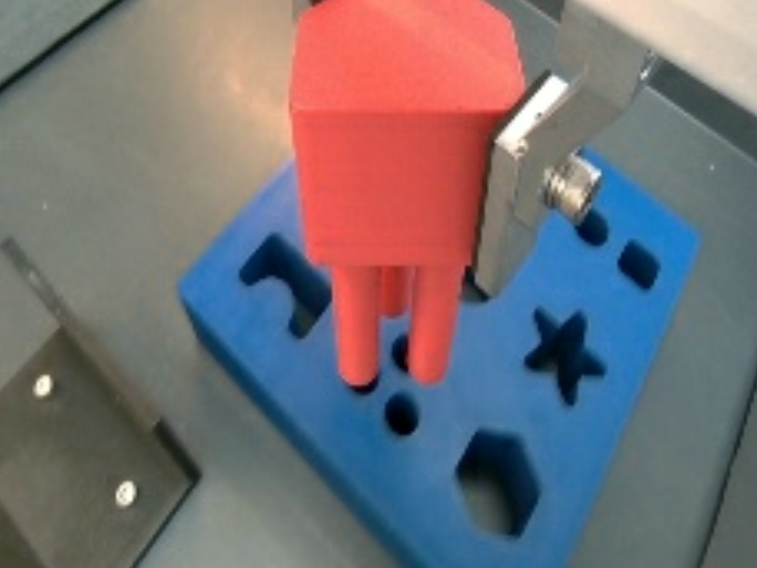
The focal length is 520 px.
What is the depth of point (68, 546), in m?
0.272
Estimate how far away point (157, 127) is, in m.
0.393
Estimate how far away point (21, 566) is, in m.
0.262
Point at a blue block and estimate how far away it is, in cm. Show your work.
Pixel: (483, 483)
Endpoints: (330, 480), (643, 193)
Size in pixels = √((643 − 330)² + (480 − 193)²) = 425 px
Real size ≈ 23.7 cm
Depth = focal length × real size ÷ size in pixels = 520 × 23.7 ÷ 425 = 29.0 cm
